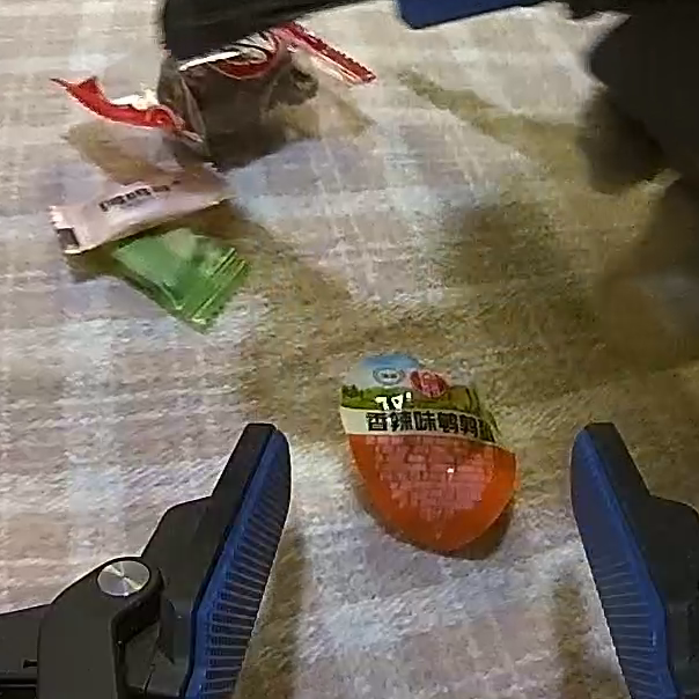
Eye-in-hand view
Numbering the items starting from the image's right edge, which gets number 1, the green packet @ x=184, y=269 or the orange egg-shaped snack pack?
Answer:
The orange egg-shaped snack pack.
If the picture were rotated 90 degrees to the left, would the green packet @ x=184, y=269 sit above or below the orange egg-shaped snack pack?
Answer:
Below.
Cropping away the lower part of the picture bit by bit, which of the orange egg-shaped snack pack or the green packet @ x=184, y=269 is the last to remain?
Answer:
The green packet.
